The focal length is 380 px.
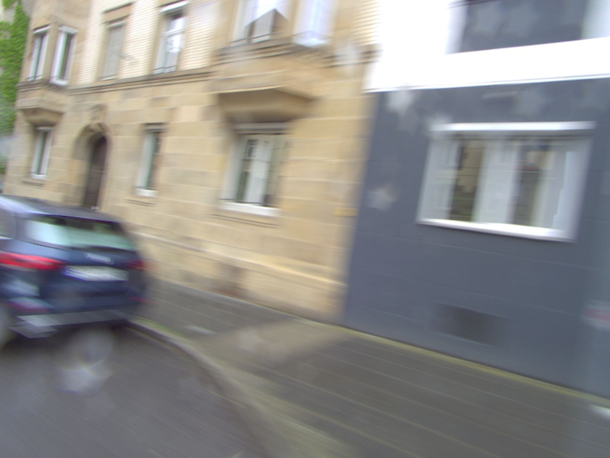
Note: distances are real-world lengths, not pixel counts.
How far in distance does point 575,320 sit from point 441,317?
1.68 meters

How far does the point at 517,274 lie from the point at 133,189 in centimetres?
967

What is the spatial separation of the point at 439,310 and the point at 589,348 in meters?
1.86

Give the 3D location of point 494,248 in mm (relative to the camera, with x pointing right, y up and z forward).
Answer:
(2724, -266, 5382)

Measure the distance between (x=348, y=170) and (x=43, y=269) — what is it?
4.83 meters

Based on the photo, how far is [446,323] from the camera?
578 cm

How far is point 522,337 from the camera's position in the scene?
16.6 ft

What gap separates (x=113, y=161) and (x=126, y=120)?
1.25 metres

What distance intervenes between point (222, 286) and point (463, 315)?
498cm

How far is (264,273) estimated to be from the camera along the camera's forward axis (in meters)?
7.54

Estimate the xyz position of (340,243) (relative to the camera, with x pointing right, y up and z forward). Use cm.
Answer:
(63, -25, 679)

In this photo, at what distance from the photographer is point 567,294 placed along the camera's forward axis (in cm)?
484

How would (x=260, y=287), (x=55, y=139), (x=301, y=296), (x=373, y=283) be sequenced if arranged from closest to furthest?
(x=373, y=283), (x=301, y=296), (x=260, y=287), (x=55, y=139)

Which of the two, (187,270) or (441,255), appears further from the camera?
(187,270)

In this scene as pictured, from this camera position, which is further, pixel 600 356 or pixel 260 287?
pixel 260 287

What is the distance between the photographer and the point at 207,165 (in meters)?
8.97

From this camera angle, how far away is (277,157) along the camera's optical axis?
12.0 metres

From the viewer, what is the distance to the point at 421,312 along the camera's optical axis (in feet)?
19.2

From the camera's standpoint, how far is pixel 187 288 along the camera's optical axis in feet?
28.1

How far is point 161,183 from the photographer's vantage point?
9.84m

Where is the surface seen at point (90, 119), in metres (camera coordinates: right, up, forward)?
(-6.75, 3.30, 12.00)

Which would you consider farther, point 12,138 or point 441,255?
point 12,138

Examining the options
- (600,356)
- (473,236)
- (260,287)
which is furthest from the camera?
(260,287)
